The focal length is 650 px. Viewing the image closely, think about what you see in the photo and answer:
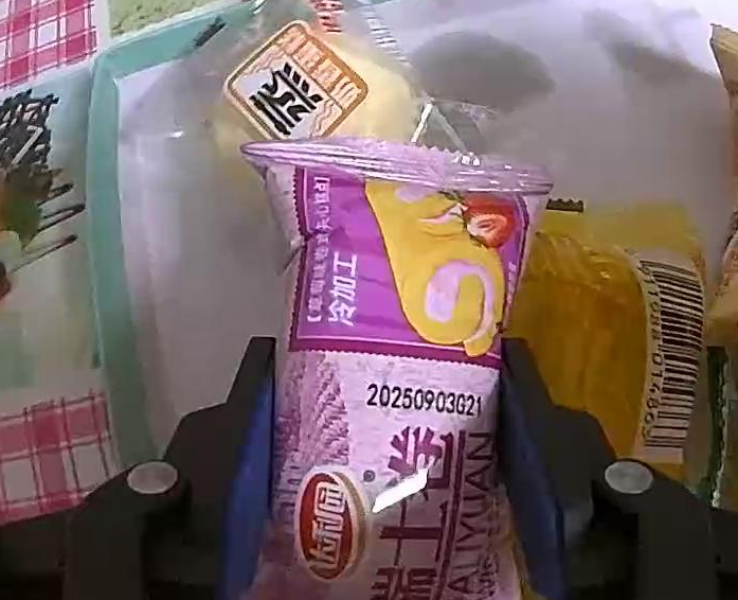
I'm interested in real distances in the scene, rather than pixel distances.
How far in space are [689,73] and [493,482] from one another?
167 mm

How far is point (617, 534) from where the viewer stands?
0.07 metres

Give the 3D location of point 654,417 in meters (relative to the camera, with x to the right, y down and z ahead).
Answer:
(0.059, 0.026, 0.126)

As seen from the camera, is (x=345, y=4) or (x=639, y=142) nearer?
(x=345, y=4)

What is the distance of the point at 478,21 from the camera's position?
0.679ft

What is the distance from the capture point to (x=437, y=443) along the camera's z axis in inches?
4.03

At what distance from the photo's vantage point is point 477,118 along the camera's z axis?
7.73 inches

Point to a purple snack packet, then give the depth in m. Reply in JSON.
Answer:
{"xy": [401, 374], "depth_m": 0.103}

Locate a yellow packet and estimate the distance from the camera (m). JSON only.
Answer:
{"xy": [597, 321], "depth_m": 0.130}

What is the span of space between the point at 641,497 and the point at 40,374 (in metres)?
0.17

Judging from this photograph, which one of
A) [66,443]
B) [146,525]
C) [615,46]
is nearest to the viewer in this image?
[146,525]

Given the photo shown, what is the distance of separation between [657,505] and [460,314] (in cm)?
4.6

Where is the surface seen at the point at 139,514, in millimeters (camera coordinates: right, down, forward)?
(-28, 27, 74)

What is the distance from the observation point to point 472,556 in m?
0.10

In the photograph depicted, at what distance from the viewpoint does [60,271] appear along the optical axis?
7.70 inches

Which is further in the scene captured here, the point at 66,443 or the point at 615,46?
the point at 615,46

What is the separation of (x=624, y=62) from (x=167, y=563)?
20.3 centimetres

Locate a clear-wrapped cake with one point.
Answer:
[317,99]

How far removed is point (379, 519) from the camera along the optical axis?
0.326ft

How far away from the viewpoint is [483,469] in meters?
0.10
